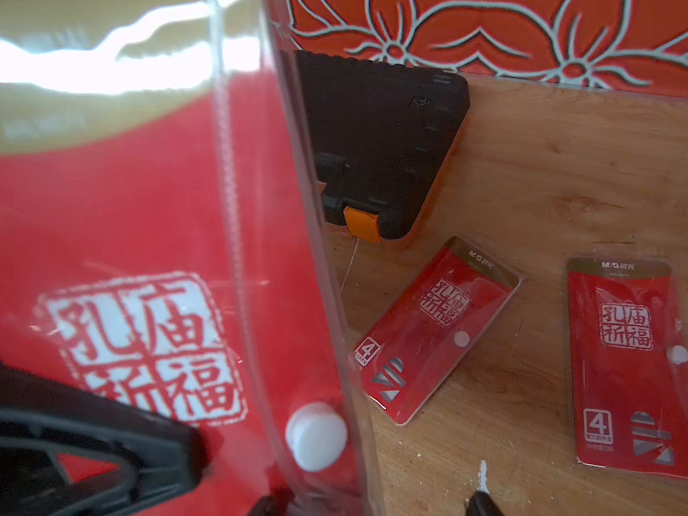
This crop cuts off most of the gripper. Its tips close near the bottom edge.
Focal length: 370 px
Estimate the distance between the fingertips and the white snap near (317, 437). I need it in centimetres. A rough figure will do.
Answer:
3 cm from the fingertips.
